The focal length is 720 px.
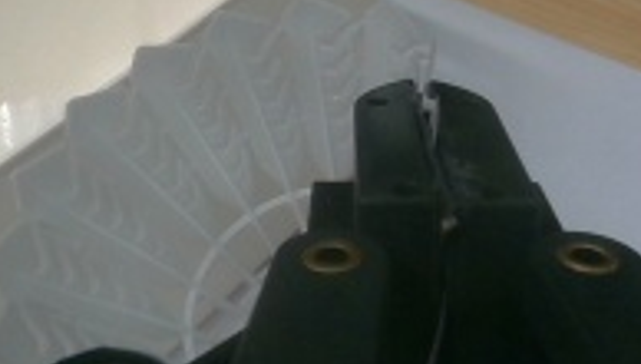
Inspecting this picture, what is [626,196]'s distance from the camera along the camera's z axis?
322 mm

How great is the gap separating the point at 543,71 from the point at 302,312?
1.116ft

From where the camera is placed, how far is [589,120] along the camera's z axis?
35.0 cm

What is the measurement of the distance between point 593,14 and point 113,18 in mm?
284

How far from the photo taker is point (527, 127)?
354 mm

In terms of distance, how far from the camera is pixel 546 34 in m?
0.391

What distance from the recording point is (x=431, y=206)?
3.10 inches

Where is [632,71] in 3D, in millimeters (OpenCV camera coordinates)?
(163, -58, 365)

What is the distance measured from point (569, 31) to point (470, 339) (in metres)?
0.380

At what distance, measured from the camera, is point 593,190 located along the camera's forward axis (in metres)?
0.326

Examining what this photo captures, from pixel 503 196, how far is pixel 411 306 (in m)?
0.016

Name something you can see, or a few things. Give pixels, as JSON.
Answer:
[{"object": "feathered skirt", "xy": [193, 157]}]

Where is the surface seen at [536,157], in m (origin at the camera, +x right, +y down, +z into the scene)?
(0.104, -0.012, 0.343)

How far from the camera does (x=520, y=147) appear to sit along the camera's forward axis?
0.348m

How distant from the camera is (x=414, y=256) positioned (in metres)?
0.080
